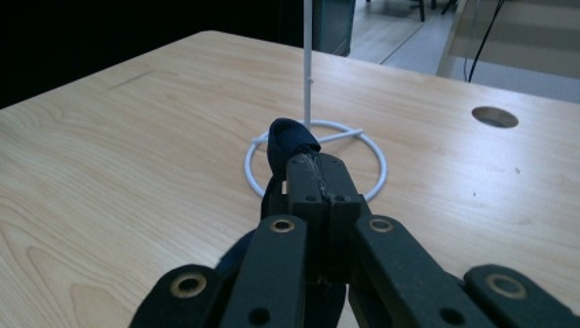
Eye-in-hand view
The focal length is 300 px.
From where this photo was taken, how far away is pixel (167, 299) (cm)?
5.3 centimeters.
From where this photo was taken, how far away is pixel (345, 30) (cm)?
189.5 centimeters.
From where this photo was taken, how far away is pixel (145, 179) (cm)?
28.0 centimeters.
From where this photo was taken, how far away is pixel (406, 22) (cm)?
270.2 centimeters.
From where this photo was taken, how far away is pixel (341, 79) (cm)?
43.2 centimeters.
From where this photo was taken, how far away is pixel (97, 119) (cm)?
36.3 centimeters.
